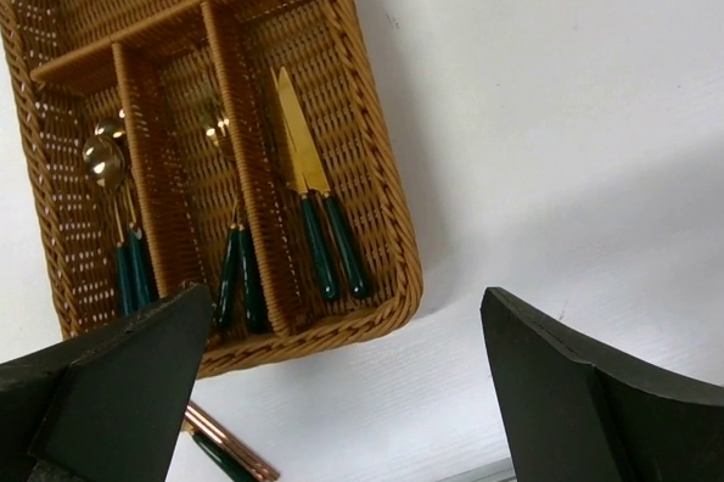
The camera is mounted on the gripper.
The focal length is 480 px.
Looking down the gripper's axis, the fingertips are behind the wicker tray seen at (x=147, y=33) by 27.9 centimetres.
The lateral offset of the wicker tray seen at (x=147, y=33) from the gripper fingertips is 16.5 centimetres left.
